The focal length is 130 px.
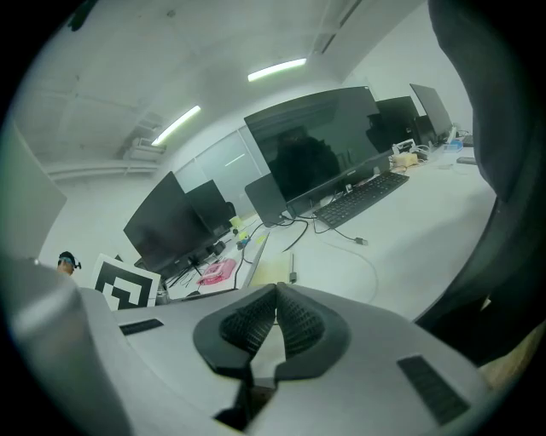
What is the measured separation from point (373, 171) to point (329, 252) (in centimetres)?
59.1

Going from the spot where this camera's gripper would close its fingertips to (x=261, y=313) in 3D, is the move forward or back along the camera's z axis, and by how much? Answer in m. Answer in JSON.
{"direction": "back", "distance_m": 0.026}

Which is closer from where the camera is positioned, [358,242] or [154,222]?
[358,242]

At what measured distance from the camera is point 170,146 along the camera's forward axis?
268.1 cm

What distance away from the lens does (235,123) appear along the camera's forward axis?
106.46 inches

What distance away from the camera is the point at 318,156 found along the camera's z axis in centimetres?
46.8

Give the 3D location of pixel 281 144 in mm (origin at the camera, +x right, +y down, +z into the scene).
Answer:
(25, -277, 443)

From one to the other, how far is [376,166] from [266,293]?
0.83 m

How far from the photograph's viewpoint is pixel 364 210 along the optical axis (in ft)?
1.31

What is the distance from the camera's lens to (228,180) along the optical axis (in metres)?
3.09

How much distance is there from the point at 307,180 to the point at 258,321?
491 millimetres

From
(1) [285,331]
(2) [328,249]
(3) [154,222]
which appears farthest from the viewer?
(3) [154,222]

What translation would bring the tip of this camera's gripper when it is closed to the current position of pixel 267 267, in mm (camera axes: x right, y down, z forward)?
(-15, 90, 255)

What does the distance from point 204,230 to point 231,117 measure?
339.3 cm

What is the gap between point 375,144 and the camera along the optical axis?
472mm

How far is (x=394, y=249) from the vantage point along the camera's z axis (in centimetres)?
21.6

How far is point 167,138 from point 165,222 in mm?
3886

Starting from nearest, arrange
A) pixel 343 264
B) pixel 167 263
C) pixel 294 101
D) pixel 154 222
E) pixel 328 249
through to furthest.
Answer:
pixel 343 264 → pixel 328 249 → pixel 294 101 → pixel 154 222 → pixel 167 263

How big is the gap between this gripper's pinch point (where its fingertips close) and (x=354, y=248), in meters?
0.27

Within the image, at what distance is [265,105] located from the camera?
8.544 feet

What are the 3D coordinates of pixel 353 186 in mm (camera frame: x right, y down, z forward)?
(385, -160, 572)

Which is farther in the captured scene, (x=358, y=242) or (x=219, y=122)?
(x=219, y=122)

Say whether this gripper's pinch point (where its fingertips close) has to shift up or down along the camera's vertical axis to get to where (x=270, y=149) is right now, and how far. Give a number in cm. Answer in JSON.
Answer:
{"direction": "up", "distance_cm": 30.9}

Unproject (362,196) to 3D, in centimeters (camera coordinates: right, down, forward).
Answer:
(34.1, -8.8, 45.0)

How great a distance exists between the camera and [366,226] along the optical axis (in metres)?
0.33

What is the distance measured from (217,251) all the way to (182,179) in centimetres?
334.0
